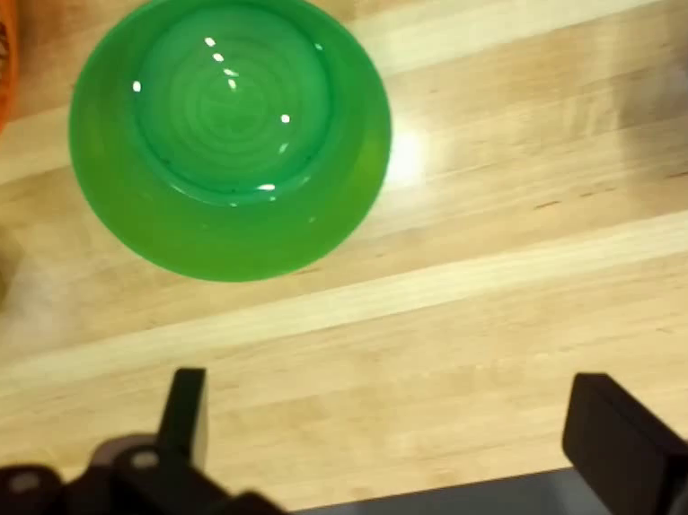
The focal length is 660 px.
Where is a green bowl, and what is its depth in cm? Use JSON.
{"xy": [229, 128], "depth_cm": 29.1}
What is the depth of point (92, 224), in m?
0.328
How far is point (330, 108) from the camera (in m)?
0.284
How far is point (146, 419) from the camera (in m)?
0.429
